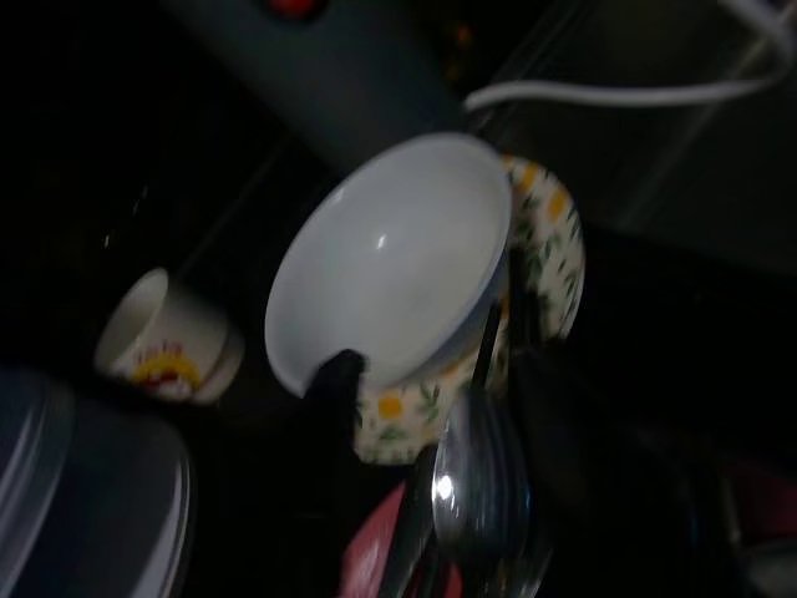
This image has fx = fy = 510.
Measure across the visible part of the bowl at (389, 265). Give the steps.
Real size: about 15.7 cm
Edge pixels: (283, 384), (493, 151)
Size in pixels = sqrt((493 - 283)^2 + (384 - 151)^2) = 314 px
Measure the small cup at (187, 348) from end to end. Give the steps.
Real size: about 10.3 cm
Edge pixels: (114, 312), (234, 372)
Size in pixels = sqrt((234 - 114)^2 + (372 - 312)^2) = 134 px
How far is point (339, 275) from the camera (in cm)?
31.6
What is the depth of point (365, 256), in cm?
31.7
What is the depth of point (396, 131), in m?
0.351
